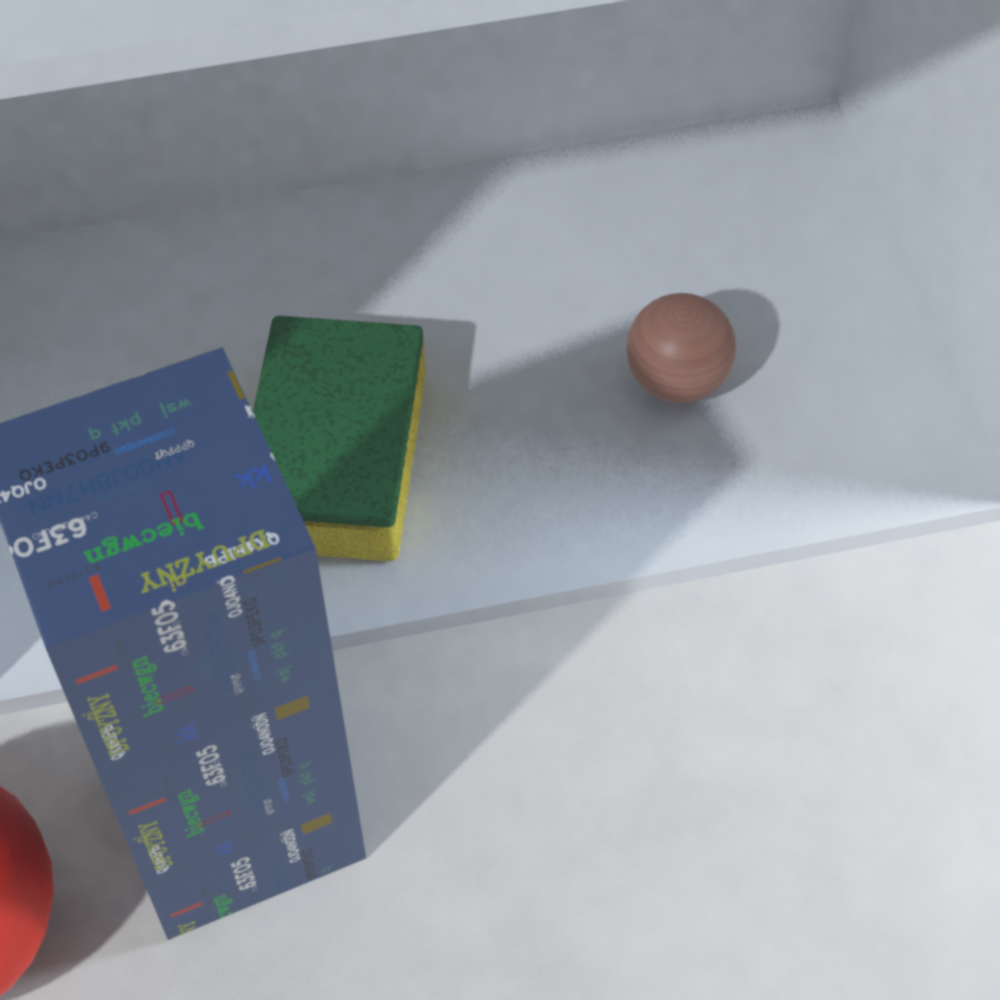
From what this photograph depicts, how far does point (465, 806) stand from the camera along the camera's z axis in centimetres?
67.0

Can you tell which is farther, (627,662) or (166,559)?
(627,662)

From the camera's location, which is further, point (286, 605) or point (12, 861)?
point (12, 861)

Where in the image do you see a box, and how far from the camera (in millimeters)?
(186, 634), 497 millimeters

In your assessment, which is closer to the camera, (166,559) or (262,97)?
(166,559)

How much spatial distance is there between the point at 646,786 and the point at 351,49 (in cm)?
31.4

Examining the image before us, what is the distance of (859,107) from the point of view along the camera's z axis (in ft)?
2.690

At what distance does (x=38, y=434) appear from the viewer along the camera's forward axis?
0.510 metres

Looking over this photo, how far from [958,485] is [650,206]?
0.599ft

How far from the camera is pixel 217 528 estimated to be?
19.42 inches

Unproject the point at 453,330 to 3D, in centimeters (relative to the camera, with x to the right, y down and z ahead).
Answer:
(-1.9, -6.9, 77.5)

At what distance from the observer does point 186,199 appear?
80.8 cm

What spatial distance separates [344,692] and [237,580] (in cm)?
21.4

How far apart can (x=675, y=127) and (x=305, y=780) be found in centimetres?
37.7

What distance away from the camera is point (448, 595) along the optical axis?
2.315 feet

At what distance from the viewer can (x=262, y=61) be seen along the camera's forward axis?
0.754 meters

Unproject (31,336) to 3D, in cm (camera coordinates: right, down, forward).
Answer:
(-19.1, -6.7, 77.5)

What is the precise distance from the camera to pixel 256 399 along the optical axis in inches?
28.30
